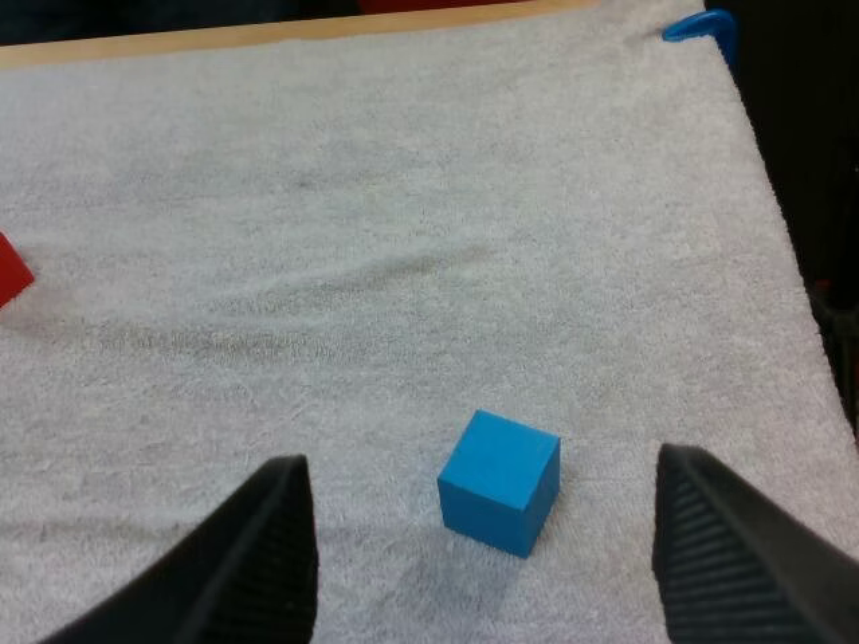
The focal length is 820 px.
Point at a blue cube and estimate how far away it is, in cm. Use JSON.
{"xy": [499, 480], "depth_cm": 32.9}
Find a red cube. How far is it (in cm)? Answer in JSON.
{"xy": [11, 273], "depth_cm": 48.4}
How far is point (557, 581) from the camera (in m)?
0.339
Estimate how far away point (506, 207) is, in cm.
50.2
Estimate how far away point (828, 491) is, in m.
0.355
